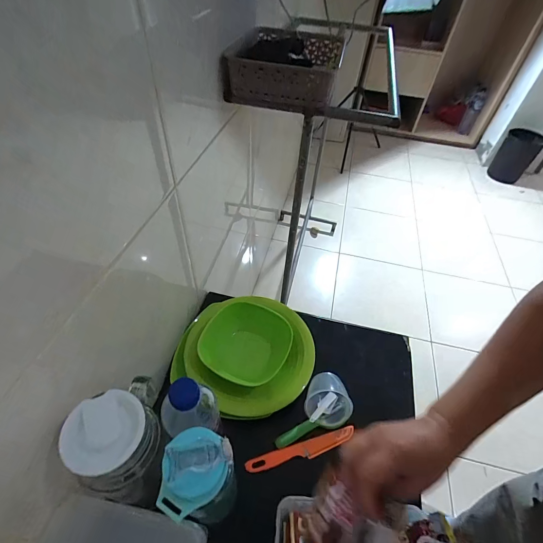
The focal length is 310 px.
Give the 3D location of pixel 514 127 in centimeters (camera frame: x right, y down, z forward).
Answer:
(140.5, -83.4, 180.9)

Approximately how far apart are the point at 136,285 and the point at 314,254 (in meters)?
0.915

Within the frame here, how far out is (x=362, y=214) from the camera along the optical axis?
1772 millimetres

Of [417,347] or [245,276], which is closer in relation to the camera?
[417,347]

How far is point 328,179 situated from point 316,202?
14.62 inches

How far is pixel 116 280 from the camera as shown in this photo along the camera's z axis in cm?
72.8

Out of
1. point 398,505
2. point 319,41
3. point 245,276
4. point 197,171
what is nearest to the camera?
point 398,505

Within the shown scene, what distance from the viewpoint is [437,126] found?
2.225 metres

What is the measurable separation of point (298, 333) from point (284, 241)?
0.979m

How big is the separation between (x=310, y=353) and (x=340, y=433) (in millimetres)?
137

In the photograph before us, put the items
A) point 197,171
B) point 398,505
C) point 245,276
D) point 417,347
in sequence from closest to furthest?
point 398,505 → point 417,347 → point 197,171 → point 245,276

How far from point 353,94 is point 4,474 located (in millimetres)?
2070

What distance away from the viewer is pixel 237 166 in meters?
1.503

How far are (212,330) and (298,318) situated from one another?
0.554 ft

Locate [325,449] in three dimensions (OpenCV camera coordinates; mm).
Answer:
(86, 284, 498)

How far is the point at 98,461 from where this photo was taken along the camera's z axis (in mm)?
289

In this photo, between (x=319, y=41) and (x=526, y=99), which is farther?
(x=526, y=99)

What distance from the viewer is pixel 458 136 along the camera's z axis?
206.8 centimetres

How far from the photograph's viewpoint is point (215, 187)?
5.053ft

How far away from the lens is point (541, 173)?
6.490ft

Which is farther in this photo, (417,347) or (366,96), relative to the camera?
(366,96)

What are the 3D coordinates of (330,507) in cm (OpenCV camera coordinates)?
(6.0, 24.1, 31.9)

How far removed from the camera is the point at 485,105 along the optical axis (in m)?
1.930
